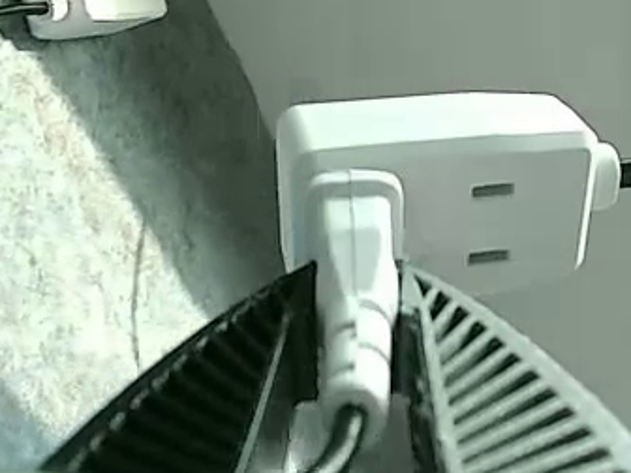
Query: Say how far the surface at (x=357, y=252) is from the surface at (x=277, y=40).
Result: ~32.3 centimetres
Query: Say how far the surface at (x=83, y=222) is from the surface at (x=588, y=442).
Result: ~24.2 centimetres
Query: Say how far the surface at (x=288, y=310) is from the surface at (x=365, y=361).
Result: ~1.4 centimetres
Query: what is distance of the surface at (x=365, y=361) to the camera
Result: ~11.1 centimetres
